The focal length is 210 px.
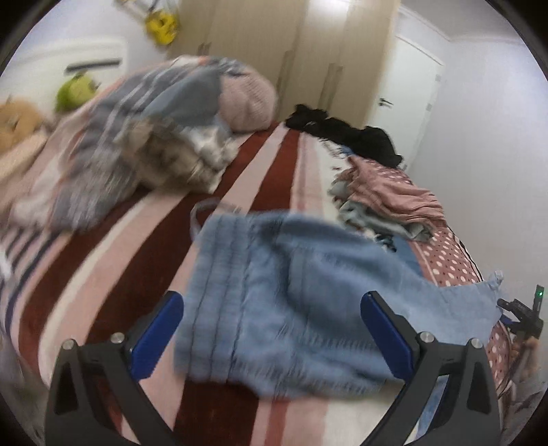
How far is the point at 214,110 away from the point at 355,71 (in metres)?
1.809

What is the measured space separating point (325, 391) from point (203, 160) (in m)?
0.408

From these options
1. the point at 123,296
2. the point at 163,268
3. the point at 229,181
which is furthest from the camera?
the point at 229,181

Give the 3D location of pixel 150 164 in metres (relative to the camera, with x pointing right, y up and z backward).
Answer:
(-0.238, 0.129, -0.344)

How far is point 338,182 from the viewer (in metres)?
0.524

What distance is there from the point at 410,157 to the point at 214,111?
2.965m

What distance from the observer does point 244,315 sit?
0.587 feet

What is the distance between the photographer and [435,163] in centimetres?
188.3

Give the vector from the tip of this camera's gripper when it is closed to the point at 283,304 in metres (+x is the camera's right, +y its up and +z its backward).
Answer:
(0.011, -0.036, -0.063)

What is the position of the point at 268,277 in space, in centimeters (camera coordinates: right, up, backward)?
(-0.5, -4.7, -20.7)

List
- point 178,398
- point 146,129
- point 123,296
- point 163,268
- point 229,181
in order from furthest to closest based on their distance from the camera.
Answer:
point 229,181 > point 146,129 > point 163,268 > point 123,296 > point 178,398

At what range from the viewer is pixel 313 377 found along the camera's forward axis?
0.153 m

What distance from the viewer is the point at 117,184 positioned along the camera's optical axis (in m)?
0.301

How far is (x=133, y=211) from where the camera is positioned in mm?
319

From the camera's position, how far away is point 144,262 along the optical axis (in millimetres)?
247

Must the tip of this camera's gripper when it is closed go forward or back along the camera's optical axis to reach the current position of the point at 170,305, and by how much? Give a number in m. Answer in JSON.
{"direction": "back", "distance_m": 0.041}

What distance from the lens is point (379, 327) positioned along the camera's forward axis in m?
0.085

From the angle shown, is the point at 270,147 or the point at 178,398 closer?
the point at 178,398

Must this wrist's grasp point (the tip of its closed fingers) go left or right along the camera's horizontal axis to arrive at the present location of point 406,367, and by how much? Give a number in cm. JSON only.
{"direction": "right", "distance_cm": 5.0}

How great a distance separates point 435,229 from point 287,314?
452mm

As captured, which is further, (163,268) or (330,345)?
(163,268)

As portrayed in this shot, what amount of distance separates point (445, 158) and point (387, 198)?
90.36 inches

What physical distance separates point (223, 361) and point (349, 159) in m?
0.482

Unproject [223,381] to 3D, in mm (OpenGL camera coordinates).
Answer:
(-48, -148, -164)

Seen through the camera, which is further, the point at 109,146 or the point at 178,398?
the point at 109,146

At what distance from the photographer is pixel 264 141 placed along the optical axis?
0.779m

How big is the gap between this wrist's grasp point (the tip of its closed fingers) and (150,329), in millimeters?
80
